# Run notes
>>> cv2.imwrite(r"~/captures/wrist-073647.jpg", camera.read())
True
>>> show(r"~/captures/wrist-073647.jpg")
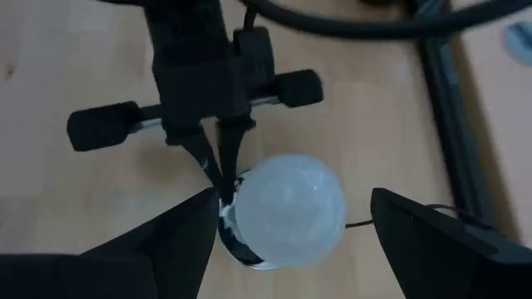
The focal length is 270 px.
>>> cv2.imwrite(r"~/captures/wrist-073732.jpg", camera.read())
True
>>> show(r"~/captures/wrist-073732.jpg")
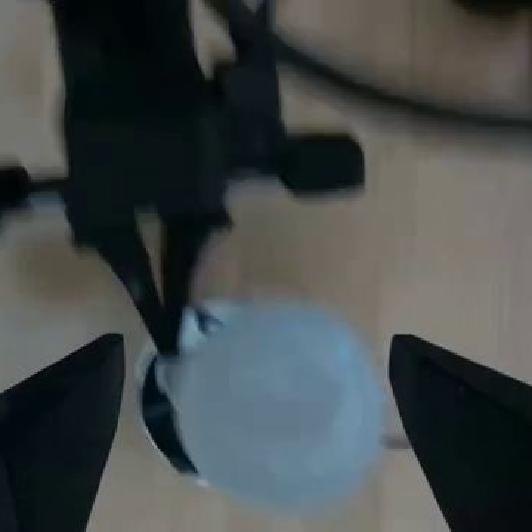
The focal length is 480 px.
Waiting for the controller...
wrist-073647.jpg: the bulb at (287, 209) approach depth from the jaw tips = 34 mm
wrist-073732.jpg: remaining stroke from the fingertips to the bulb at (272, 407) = 27 mm
